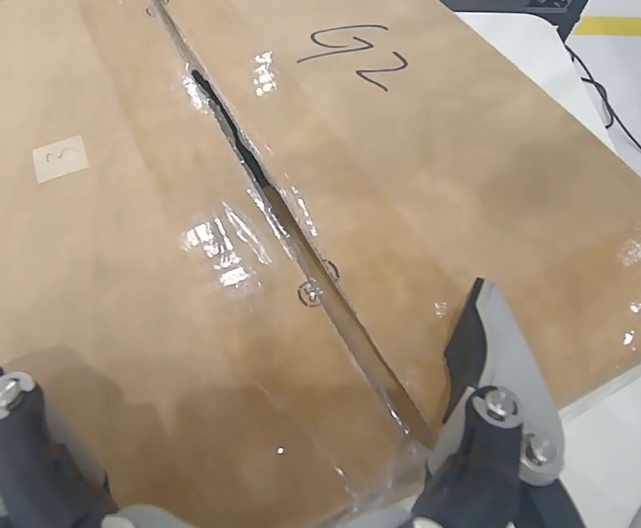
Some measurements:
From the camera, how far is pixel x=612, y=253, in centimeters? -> That's 14.0 cm.
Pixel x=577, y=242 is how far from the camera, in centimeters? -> I'd say 14.1 cm.
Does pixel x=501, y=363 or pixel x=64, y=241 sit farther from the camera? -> Pixel x=64, y=241, it's more distant.
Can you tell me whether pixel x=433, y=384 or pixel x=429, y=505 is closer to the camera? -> That would be pixel x=429, y=505.
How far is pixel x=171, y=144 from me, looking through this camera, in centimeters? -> Close to 15.8 cm.
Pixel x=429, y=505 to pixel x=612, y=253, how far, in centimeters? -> About 11.1 cm apart.
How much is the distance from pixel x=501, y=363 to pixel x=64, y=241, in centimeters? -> Around 13.7 cm, point to point.
